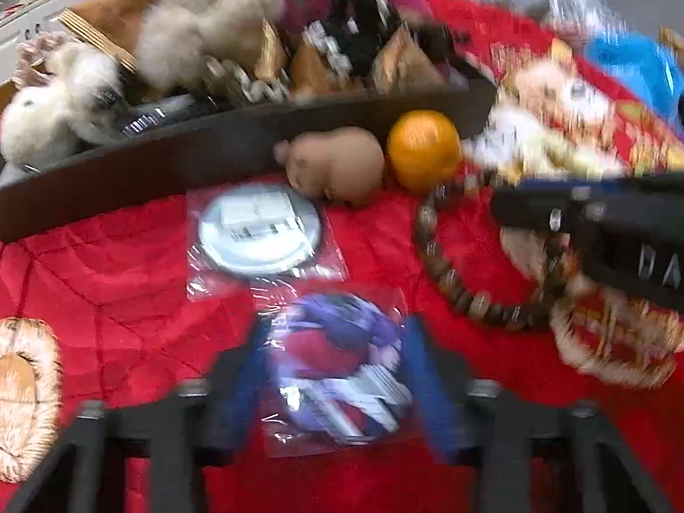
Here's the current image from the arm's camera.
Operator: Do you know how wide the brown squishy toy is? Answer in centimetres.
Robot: It measures about 4.3 cm.
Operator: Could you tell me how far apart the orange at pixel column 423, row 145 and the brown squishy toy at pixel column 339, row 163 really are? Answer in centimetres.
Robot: 4.1 cm
